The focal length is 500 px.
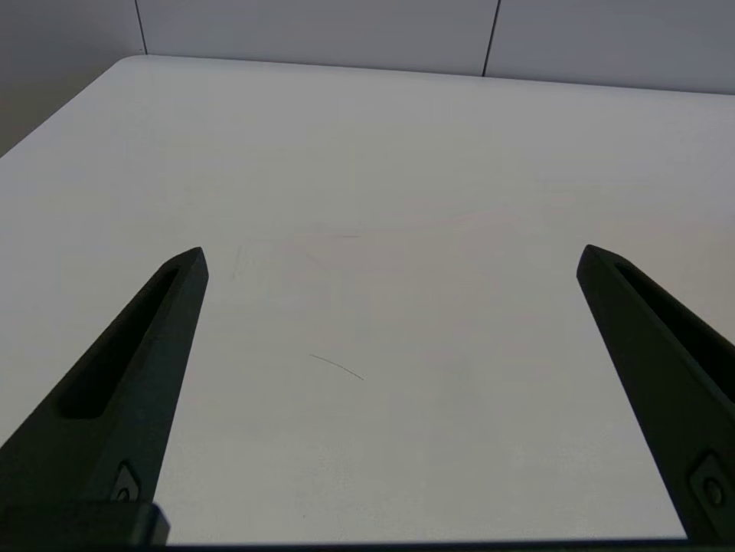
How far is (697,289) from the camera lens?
1.037 ft

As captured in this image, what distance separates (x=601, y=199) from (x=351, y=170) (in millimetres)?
201

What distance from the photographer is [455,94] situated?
1.793ft

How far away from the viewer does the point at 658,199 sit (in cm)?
40.0

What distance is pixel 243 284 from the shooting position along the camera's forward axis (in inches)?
11.48

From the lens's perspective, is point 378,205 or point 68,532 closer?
point 68,532

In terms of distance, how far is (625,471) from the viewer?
215 mm

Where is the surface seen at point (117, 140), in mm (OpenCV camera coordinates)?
(-213, -115, 417)

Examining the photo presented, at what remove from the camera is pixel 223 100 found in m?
0.50

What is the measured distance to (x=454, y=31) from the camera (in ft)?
1.85

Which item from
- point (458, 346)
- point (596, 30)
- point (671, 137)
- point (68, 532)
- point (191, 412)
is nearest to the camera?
point (68, 532)

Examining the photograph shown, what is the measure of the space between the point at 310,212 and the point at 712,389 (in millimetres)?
296

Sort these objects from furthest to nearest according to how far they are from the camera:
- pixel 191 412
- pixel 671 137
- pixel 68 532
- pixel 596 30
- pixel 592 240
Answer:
pixel 596 30 → pixel 671 137 → pixel 592 240 → pixel 191 412 → pixel 68 532

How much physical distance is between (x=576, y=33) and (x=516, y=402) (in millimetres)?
497

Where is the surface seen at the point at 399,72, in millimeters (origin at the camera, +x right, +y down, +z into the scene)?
(37, -241, 587)

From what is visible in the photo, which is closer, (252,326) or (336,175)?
(252,326)

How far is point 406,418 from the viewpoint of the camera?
228 mm

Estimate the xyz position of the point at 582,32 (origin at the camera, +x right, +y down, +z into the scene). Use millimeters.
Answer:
(245, -277, 565)

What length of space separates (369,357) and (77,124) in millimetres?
364

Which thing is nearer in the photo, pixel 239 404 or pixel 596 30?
pixel 239 404

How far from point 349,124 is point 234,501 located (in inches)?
14.27

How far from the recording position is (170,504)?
19.1 centimetres

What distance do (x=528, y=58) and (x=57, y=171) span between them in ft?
1.67
